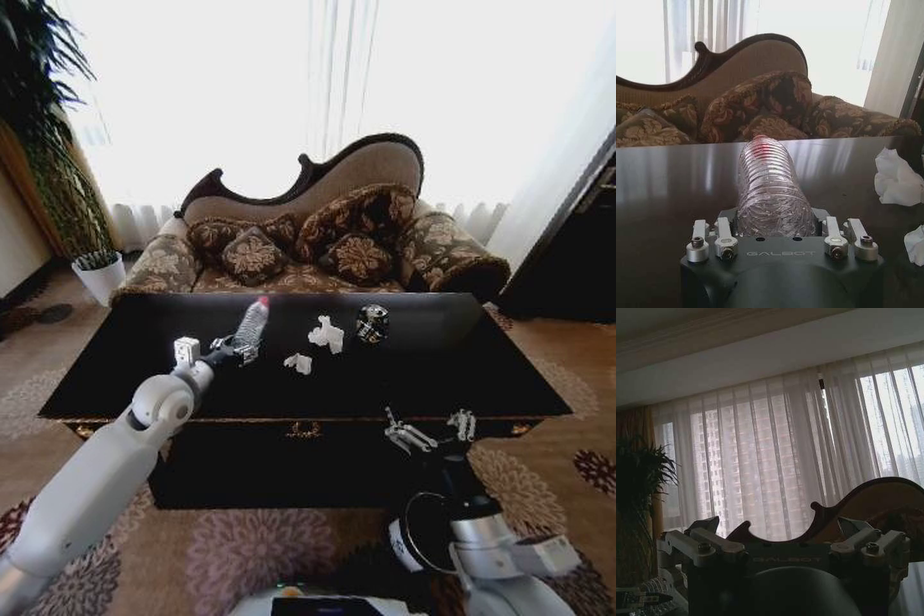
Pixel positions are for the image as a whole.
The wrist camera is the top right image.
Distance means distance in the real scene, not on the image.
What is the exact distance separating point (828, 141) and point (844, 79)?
244.3cm

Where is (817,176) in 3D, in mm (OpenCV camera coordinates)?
(69, 32, 374)

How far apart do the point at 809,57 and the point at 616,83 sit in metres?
1.724

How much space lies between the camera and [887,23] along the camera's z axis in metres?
2.123

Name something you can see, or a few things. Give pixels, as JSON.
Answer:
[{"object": "clear bottle", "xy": [770, 189]}]

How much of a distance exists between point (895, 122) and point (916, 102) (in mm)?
883

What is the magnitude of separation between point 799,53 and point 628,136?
1.210m

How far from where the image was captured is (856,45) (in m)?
2.652

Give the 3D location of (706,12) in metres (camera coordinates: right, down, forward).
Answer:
(-0.488, -1.084, 1.917)

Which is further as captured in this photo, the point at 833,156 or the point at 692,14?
the point at 692,14

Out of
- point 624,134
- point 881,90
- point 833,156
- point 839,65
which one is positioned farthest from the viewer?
point 839,65

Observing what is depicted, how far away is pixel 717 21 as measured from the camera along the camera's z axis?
1972 millimetres

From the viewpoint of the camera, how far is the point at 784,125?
141.2 centimetres

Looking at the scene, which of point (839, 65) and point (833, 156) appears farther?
point (839, 65)

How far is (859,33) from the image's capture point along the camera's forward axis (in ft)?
8.570

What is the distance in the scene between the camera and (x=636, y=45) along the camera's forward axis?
5.813 ft

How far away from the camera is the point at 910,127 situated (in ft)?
4.040

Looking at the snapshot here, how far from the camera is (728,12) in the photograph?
1989 millimetres
